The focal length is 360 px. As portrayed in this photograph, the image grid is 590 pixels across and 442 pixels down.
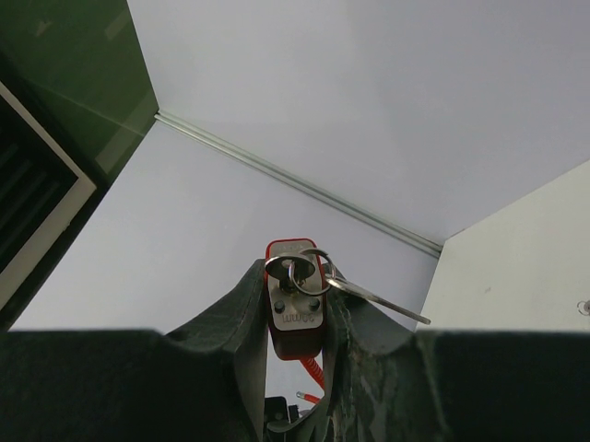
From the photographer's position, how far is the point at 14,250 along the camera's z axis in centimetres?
211.5

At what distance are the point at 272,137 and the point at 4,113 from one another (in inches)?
65.07

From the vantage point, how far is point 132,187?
3.352 feet

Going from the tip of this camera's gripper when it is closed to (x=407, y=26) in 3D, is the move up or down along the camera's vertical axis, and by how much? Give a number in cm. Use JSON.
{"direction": "up", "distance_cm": 30.5}

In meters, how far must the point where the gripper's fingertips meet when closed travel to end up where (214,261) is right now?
0.865

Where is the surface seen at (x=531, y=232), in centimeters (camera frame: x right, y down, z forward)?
(41.4, 1.3, 63.4)

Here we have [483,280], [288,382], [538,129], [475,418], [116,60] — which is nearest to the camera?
[475,418]

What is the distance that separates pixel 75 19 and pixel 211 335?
2193 millimetres

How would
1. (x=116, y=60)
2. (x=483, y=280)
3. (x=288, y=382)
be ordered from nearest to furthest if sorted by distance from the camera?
(x=483, y=280) → (x=288, y=382) → (x=116, y=60)

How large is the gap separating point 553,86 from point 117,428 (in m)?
0.635

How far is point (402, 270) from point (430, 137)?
46.6cm

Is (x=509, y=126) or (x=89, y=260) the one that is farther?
(x=89, y=260)

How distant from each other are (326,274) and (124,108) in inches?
97.18

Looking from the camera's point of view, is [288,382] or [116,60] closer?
[288,382]

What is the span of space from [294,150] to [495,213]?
499 mm

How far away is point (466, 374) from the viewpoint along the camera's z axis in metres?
0.032

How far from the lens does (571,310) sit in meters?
0.467

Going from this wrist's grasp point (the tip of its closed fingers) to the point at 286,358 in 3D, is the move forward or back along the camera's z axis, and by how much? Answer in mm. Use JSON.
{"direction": "back", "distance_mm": 30}

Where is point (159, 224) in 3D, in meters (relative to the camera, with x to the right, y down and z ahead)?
(-0.382, -0.003, 0.995)

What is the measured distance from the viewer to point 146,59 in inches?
34.33

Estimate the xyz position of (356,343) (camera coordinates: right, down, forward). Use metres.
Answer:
(0.011, 0.022, 0.068)

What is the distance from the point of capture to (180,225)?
39.43 inches

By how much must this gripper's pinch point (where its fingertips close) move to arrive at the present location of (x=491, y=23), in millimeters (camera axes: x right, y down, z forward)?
(252, -281, 313)

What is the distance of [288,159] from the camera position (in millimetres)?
997

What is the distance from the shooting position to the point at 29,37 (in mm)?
1637

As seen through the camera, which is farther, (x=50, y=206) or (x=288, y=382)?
(x=50, y=206)

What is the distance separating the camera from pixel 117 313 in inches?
35.64
